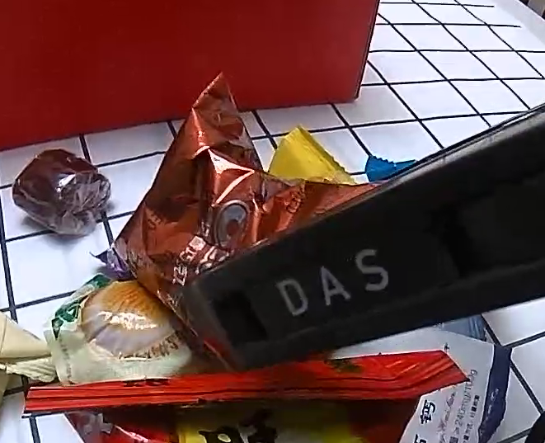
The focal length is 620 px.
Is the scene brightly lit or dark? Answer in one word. Bright
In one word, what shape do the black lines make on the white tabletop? Squares
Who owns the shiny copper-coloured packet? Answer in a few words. Can't tell from the photo
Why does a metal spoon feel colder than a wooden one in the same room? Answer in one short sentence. Metal conducts heat away from your hand faster than wood does.
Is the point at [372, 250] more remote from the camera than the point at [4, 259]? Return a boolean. False
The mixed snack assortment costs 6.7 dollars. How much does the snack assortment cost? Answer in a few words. 6.7 dollars
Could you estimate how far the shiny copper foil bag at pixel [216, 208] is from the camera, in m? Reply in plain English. It's 0.183 m away.
